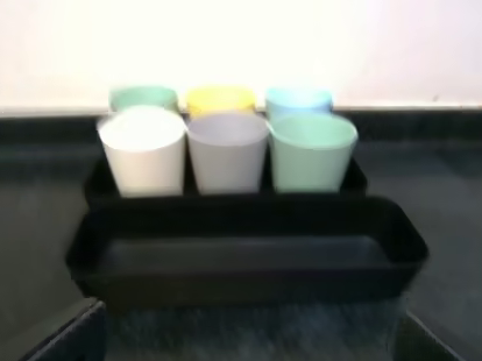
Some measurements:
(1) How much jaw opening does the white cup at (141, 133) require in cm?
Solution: Maybe 7.2 cm.
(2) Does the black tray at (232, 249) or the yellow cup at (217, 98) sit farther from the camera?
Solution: The yellow cup is further away.
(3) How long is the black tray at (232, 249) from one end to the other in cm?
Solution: It's 28.6 cm long.
